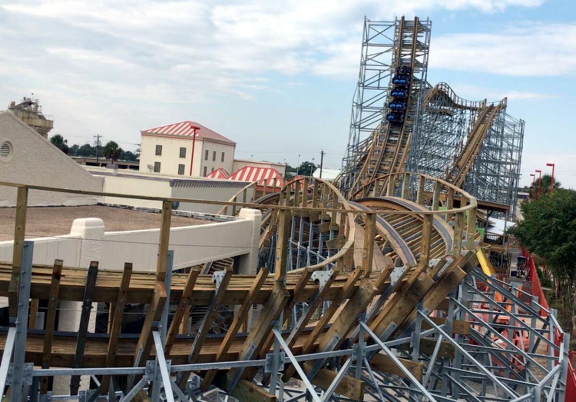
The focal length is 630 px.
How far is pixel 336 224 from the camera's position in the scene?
45.5 feet

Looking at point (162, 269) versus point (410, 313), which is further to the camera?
point (410, 313)

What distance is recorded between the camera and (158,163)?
50812 millimetres

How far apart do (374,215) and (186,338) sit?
229cm

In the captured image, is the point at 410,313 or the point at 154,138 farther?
the point at 154,138

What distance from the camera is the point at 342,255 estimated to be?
330 inches

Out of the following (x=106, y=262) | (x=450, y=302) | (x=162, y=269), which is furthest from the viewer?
(x=106, y=262)

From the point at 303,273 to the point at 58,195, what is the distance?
11.3 meters

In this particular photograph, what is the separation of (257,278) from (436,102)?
3901 cm

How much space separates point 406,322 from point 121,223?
7.89m

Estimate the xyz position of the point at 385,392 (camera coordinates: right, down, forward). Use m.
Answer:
(1.30, 2.56, 8.46)

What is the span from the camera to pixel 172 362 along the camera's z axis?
5.97 metres

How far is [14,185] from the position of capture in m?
4.71

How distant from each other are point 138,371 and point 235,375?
4.37 feet

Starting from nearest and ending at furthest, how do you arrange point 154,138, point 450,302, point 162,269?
point 162,269
point 450,302
point 154,138

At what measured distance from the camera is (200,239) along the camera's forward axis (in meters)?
13.4

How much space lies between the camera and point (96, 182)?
57.2ft

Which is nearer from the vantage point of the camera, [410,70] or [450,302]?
[450,302]

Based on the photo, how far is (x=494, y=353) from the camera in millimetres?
9938

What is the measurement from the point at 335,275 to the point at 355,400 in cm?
172

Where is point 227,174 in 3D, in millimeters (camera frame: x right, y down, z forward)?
(-4146, -1817, 43500)

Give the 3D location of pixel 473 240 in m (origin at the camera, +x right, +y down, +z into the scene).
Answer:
(2.48, 0.53, 8.48)

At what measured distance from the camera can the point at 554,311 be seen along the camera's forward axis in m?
9.88
